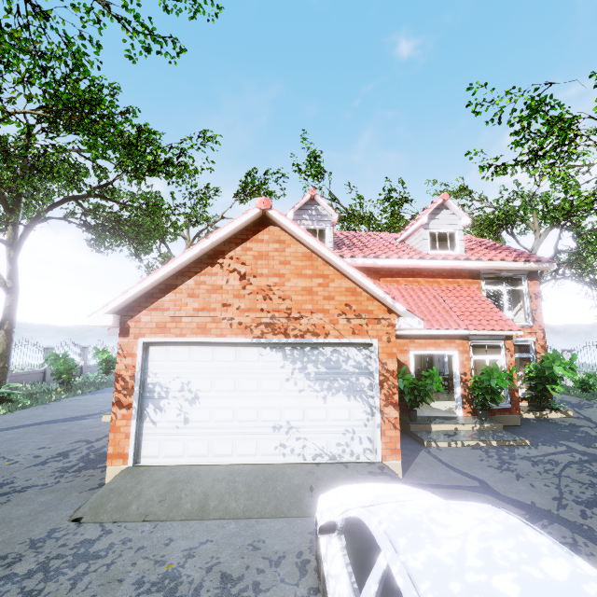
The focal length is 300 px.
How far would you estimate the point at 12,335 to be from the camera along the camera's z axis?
45.6ft

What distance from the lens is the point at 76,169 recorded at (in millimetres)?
12469

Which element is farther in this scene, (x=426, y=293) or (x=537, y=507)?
(x=426, y=293)

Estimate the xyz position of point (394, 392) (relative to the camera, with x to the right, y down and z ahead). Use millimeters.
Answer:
(2087, 2046, 6516)

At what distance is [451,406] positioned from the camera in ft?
39.3

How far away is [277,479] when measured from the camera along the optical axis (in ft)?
18.5

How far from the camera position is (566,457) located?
7512 millimetres

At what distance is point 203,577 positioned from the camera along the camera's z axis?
141 inches

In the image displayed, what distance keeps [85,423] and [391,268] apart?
13.2 meters

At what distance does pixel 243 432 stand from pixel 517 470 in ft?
20.3

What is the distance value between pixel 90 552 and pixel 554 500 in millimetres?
7577

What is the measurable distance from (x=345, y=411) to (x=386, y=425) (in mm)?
909

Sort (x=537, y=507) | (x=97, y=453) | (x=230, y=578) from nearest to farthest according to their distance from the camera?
(x=230, y=578)
(x=537, y=507)
(x=97, y=453)

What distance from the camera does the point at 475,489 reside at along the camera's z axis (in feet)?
19.1

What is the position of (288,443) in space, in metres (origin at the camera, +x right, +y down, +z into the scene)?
(-0.21, 3.08, 6.33)

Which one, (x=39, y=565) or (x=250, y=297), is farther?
(x=250, y=297)

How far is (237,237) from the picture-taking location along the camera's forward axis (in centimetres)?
683

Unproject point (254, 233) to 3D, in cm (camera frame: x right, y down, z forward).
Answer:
(-102, -149, 687)

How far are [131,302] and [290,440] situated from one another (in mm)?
4522

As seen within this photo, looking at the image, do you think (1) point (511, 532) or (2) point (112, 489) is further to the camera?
(2) point (112, 489)

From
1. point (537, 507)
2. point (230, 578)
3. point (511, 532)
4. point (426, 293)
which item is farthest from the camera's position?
point (426, 293)

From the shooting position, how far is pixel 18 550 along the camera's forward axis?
4.03 m

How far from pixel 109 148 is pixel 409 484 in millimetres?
18115
